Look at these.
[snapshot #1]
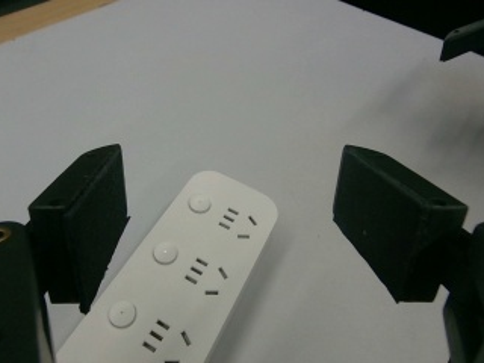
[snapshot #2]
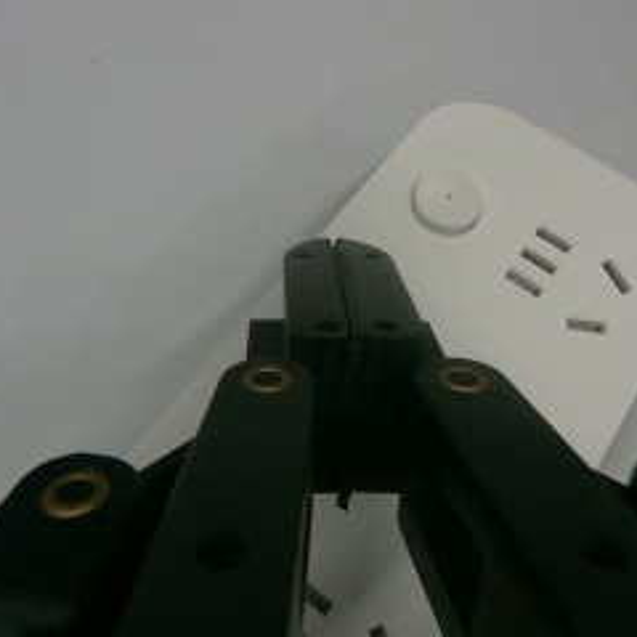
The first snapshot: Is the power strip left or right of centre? Left.
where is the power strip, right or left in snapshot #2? Right.
